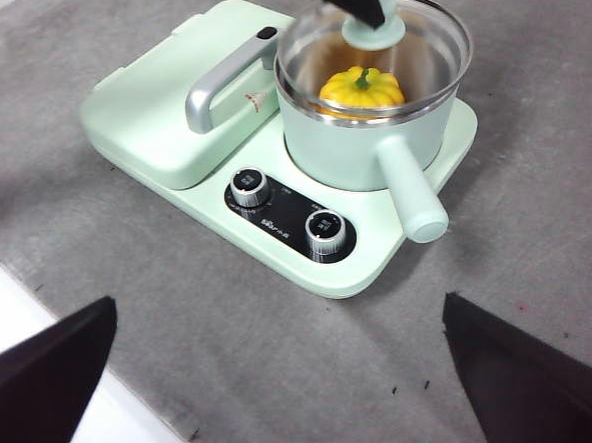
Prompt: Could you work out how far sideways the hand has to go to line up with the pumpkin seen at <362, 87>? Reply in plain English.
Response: The left-right offset of the pumpkin seen at <362, 87> with respect to the end effector is 0.075 m to the right.

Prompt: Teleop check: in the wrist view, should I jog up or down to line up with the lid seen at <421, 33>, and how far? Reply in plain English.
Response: The up/down offset of the lid seen at <421, 33> from the tool axis, in the gripper's frame, is 0.066 m up.

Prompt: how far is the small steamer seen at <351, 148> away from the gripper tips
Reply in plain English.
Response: Straight-line range from the fingertips to the small steamer seen at <351, 148>: 0.256 m.

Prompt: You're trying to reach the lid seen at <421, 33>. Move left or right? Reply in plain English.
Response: In this image, the lid seen at <421, 33> sits on the gripper's right.

